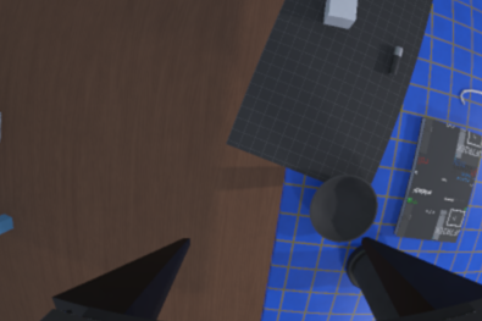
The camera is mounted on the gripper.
Question: distance left right from fingers to the bowl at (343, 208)?
Answer: Right: 4.7 in.

Question: In the direction the gripper is pointing, how far off is the cube?
Answer: Around 10.2 in.

Question: Which way must you shift to be aligned with the surface at (309, 103): left or right?
Answer: Right.

Question: What's the lateral misalignment of the cube relative to the jaws?
Answer: Right: 4.1 in.

Question: What 3D move, in the hand's own frame, puts the fingertips on the surface at (333, 144)?
Answer: Right: 3.9 in, up: 1.0 in and forward: 11.7 in.

Question: Left or right of the claw is the book?
Answer: Right.

Question: which way to nudge the arm for the surface at (439, 211), left or right
Answer: Right.

